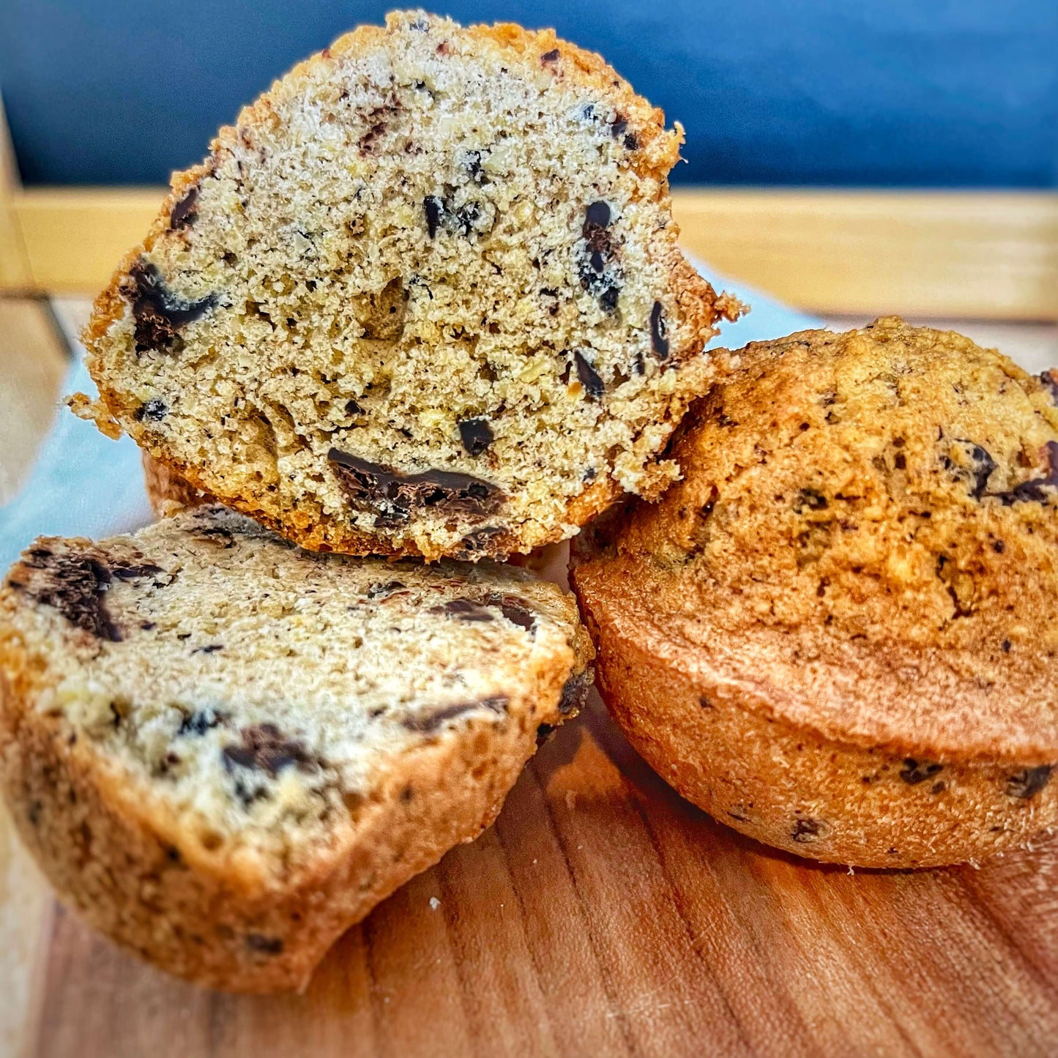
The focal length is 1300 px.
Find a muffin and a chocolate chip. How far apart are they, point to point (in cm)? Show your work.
Muffin: pixel (418, 297), depth ~ 14.1 cm
Chocolate chip: pixel (411, 489), depth ~ 14.5 cm
Gap in the image plane ~ 2.1 cm
Depth gap = 14.5 - 14.1 = 0.4 cm
Total distance = sqrt(gap in the image plane**2 + depth gap**2) = sqrt(2.1**2 + 0.4**2) = 2.1 cm
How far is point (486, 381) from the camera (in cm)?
14.2
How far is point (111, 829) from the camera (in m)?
0.12
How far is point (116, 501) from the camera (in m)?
0.19
